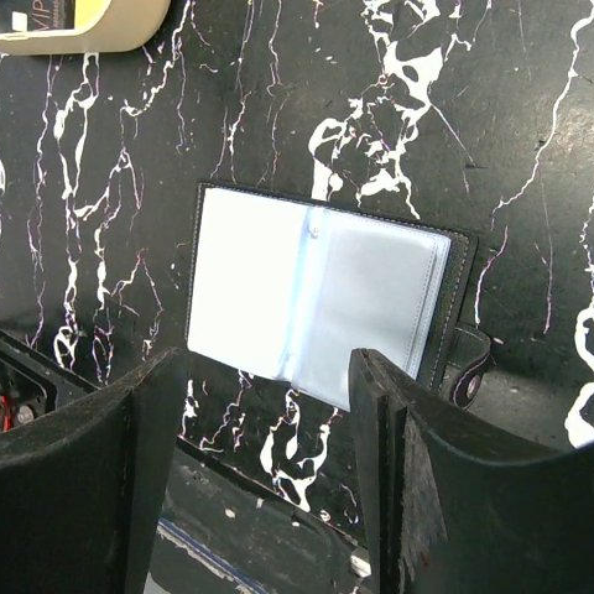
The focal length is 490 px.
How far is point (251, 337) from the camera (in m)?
0.271
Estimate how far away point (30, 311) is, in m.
0.402
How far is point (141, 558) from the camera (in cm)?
10.2
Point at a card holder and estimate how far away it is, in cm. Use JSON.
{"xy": [301, 284], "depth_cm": 25.5}
